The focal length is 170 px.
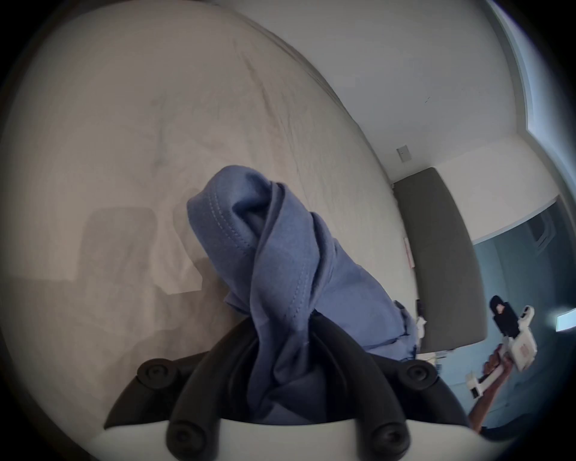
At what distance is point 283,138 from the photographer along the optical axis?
8.47 inches

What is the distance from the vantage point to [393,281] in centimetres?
45.6

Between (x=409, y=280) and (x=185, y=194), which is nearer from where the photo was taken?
(x=185, y=194)

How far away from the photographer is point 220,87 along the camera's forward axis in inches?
5.85

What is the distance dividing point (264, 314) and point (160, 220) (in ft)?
0.264

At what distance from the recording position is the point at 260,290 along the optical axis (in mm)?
77

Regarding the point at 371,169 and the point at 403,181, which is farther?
the point at 403,181

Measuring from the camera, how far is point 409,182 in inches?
51.52

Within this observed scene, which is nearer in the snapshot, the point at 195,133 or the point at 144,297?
the point at 144,297

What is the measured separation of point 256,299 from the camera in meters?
0.077

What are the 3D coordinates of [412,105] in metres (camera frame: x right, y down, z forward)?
(0.932, -0.949, 0.818)

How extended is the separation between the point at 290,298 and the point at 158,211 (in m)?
0.092

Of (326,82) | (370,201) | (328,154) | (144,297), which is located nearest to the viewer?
(144,297)

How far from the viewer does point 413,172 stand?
4.323ft

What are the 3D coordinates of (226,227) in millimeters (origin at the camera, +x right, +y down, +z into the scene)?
(-33, -2, 86)

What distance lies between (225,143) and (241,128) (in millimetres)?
38

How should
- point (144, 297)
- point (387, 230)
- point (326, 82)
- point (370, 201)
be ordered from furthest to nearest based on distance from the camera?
point (326, 82)
point (387, 230)
point (370, 201)
point (144, 297)

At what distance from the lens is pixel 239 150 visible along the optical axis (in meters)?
0.148

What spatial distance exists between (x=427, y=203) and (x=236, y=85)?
153.7 centimetres

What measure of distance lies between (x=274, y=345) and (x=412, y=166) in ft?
5.969

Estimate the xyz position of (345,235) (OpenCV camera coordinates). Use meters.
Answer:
(0.093, 0.006, 0.266)

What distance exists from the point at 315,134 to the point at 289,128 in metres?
0.098

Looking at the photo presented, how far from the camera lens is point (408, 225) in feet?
3.834
